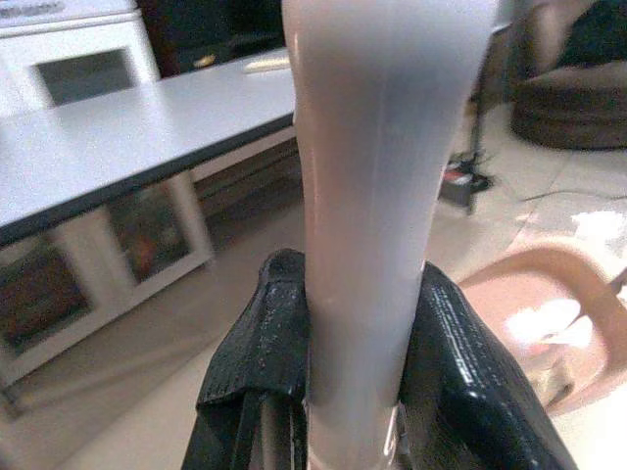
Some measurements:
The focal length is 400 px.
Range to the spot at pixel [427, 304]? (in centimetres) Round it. 7
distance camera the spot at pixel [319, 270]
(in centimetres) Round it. 7
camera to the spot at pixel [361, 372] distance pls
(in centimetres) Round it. 7
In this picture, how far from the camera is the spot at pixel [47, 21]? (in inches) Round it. 37
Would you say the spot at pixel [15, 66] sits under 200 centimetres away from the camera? Yes.
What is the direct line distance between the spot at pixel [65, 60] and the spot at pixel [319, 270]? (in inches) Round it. 46
